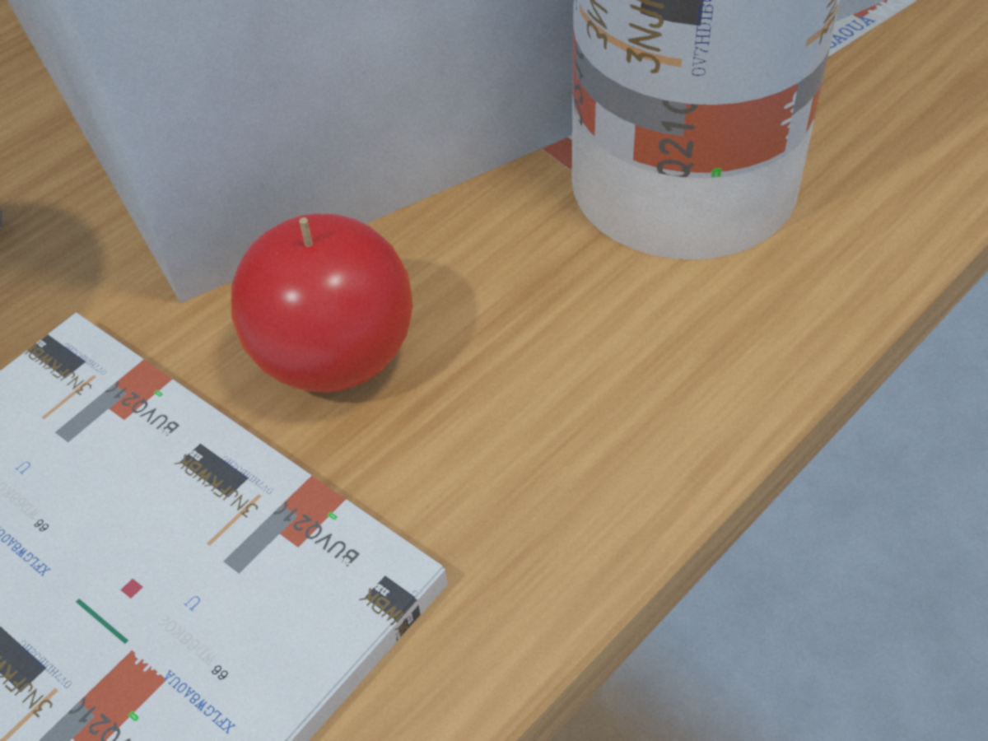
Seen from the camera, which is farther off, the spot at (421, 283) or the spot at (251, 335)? The spot at (421, 283).
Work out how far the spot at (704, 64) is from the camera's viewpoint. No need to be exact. Roughly 0.37 m.
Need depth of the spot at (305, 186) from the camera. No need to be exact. Roughly 0.42 m.
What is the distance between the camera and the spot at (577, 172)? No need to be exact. Roughly 0.44 m.
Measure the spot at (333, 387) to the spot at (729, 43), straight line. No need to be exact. Roughly 0.16 m.
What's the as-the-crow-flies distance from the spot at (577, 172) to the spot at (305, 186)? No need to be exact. Roughly 0.10 m.
